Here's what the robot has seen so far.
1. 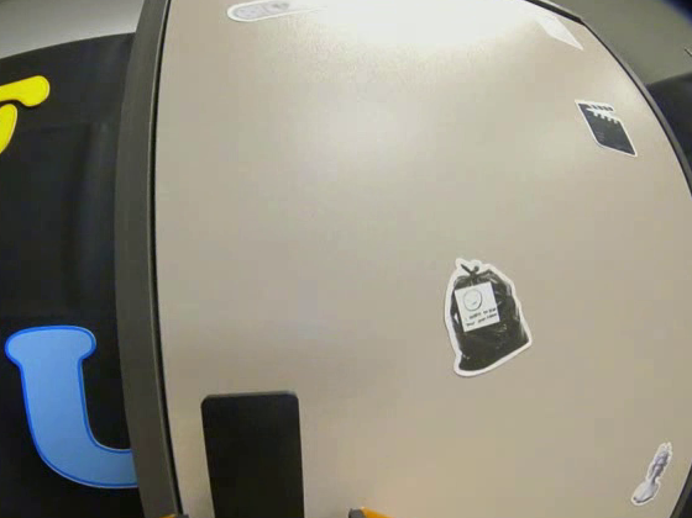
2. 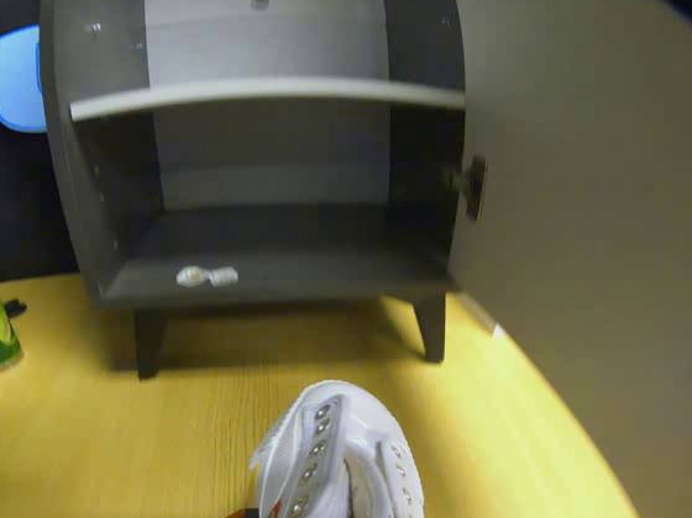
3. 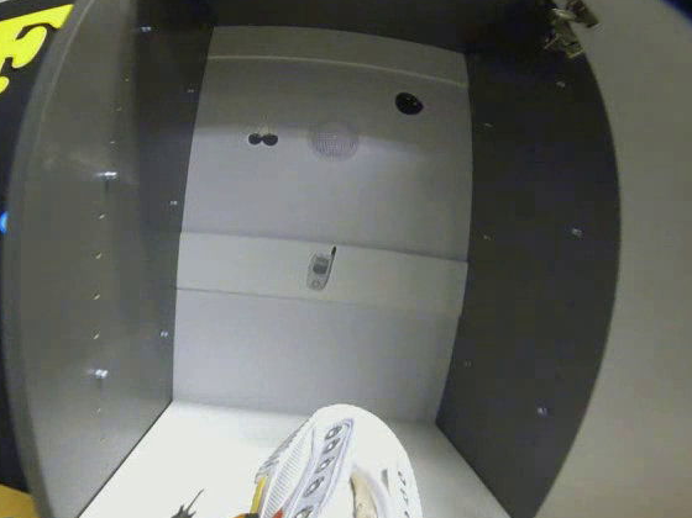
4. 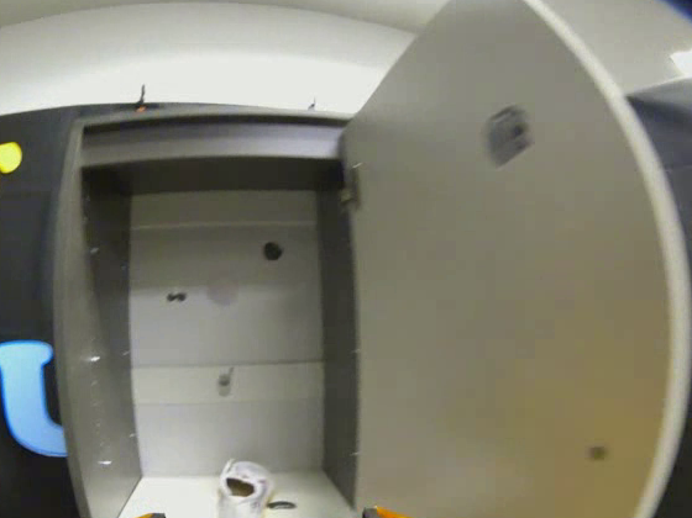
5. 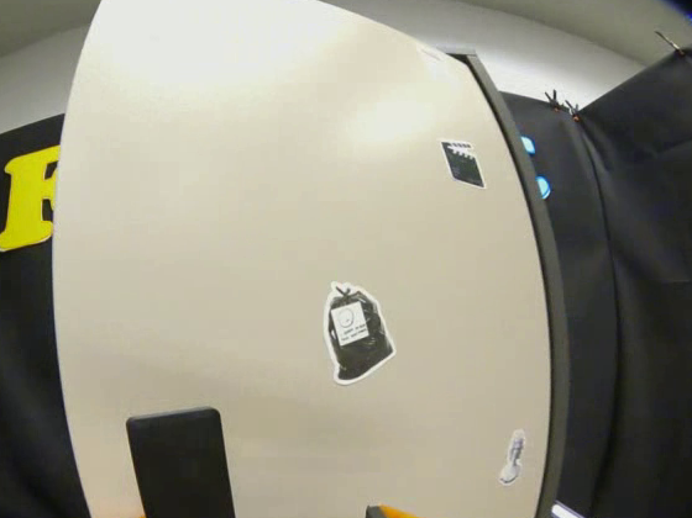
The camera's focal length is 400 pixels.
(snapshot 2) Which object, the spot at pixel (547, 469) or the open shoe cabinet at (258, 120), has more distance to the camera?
open shoe cabinet at (258, 120)
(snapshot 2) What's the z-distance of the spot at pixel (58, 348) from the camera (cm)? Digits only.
41.7
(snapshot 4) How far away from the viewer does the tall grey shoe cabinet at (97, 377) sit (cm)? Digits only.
43.5
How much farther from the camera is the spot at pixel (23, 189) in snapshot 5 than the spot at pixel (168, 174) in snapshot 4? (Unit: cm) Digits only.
25.4
